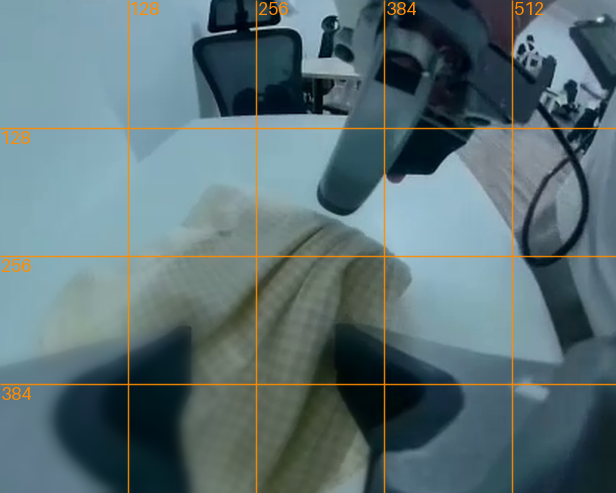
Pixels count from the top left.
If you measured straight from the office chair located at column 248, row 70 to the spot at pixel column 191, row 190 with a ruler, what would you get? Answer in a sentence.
The direct distance between the office chair located at column 248, row 70 and the spot at pixel column 191, row 190 works out to 847 mm.
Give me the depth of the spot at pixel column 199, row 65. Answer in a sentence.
In this image, the depth of the spot at pixel column 199, row 65 is roughly 686 mm.
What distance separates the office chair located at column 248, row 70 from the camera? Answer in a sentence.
The office chair located at column 248, row 70 sits 786 mm from the camera.
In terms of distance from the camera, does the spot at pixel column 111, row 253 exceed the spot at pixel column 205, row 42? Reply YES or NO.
NO.
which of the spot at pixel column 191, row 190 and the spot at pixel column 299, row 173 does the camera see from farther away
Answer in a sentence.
As for the spot at pixel column 191, row 190 and the spot at pixel column 299, row 173, the farther away is the spot at pixel column 299, row 173.
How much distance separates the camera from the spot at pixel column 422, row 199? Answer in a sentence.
Along the camera's viewing axis, the spot at pixel column 422, row 199 is 342 mm out.
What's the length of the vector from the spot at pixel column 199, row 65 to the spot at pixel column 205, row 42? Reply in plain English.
Straight-line distance, the spot at pixel column 199, row 65 to the spot at pixel column 205, row 42: 109 mm.
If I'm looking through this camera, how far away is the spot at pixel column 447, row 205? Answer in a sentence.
The camera is separated from the spot at pixel column 447, row 205 by 335 mm.
